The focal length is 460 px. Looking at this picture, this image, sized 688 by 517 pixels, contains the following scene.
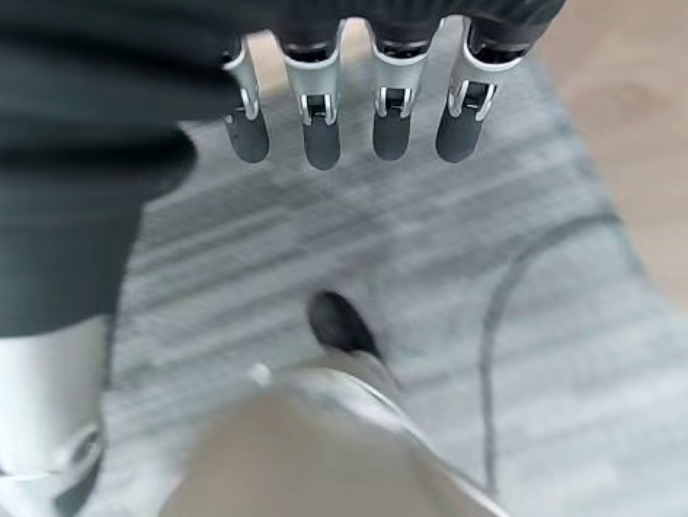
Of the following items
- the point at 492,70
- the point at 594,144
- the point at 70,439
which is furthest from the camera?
the point at 594,144

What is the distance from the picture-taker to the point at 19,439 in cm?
7.3

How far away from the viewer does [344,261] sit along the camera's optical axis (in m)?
0.597

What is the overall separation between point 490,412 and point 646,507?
0.790 feet

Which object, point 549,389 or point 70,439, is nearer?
point 70,439

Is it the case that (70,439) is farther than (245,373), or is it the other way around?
(245,373)

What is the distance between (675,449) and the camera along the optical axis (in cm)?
63.1

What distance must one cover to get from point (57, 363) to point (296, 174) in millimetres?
522

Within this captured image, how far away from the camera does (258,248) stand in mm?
594

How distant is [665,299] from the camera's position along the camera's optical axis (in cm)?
60.6

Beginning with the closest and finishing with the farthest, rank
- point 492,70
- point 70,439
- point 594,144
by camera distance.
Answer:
point 70,439
point 492,70
point 594,144

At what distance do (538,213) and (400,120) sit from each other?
472 mm

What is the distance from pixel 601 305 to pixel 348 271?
31.5 centimetres

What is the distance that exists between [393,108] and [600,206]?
514 mm

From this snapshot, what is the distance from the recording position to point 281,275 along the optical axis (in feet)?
1.959

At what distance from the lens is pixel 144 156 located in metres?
0.066

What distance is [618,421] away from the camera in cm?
62.5

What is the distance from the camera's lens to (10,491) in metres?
0.078

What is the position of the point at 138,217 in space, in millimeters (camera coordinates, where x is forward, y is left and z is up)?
(81, 38, 8)

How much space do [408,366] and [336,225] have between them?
0.206 metres

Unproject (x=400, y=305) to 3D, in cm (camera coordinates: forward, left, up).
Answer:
(60.2, -7.2, -6.0)

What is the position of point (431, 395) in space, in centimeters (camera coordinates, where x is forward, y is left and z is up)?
(61.2, -11.3, -17.9)

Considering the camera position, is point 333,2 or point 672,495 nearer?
point 333,2
